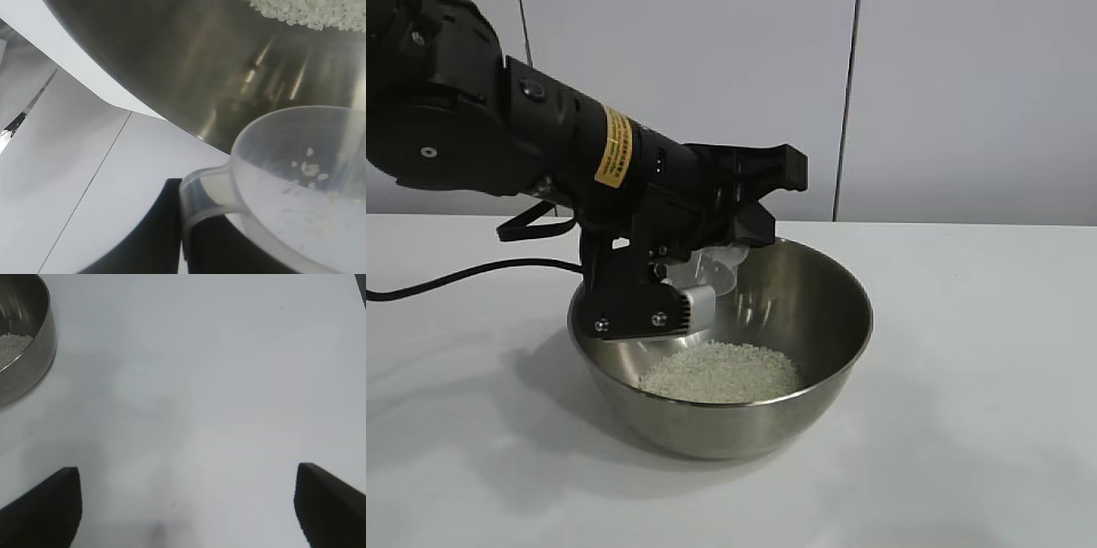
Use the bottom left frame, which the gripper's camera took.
Is the container @ (18,358) at less than 15cm from the camera? Answer: no
Is pixel (101,295) at less than 86cm from the camera? Answer: yes
Is pixel (21,345) at less than 100cm from the camera? Answer: yes
Is pixel (17,344) at less than 18cm from the camera? Answer: no
Is pixel (233,425) at less than 70cm from the camera? Answer: yes
Is pixel (110,518) at less than 21cm from the camera? Answer: no
How far does pixel (284,322) lie from the point of view of this shot? Give it in cm. Leave out the unit. Answer: 43.8
